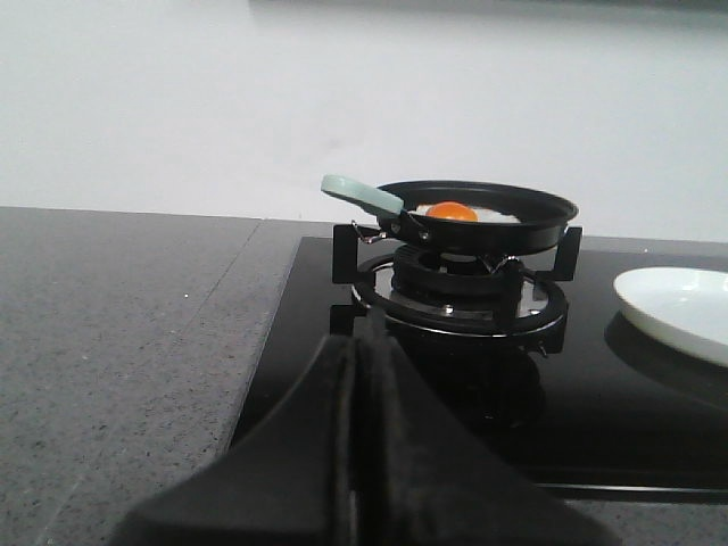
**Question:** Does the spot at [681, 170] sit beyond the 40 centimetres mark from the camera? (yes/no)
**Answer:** Yes.

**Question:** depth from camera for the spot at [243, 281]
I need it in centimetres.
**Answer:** 49.5 centimetres.

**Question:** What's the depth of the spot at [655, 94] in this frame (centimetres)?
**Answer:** 70.0 centimetres.

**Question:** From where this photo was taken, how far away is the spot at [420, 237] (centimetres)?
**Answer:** 39.2 centimetres.

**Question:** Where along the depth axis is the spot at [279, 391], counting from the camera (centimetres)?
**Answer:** 31.7 centimetres.

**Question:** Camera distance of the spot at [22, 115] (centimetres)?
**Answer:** 68.2 centimetres.

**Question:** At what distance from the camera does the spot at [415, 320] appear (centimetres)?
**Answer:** 40.2 centimetres.

